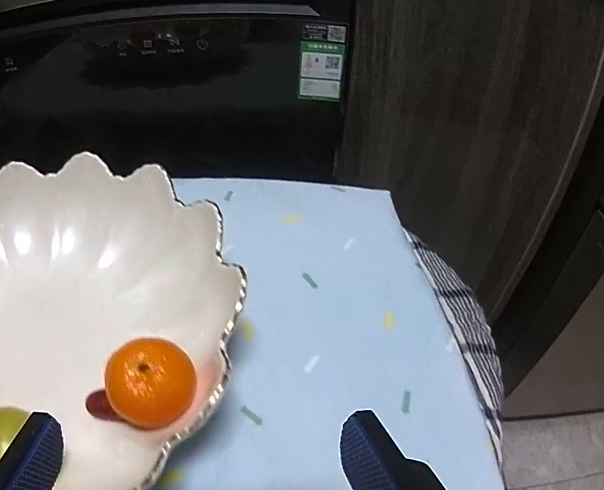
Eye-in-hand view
At what distance from the camera does the small table at (340, 305) appear, in metres? Roughly is fine. 0.31
Along the viewing direction, how far away is the checked cloth at (464, 320), in metres? Roughly is fine. 0.32
Quick one: depth of the dark built-in oven at (122, 87), in metres? Roughly is fine. 0.43
Range to the white scalloped bowl at (20, 269), in metres? Roughly is fine. 0.29
Which is closer to the camera if you compare the point at (102, 415) and the point at (356, 22)? point at (102, 415)
